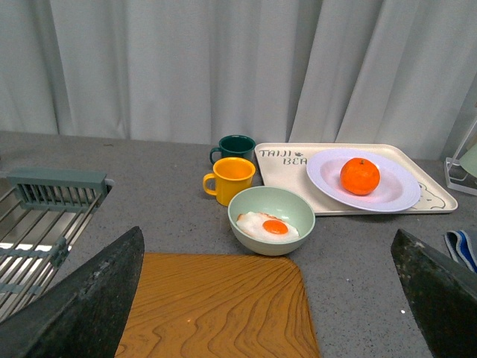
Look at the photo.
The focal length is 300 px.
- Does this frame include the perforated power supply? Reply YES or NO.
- NO
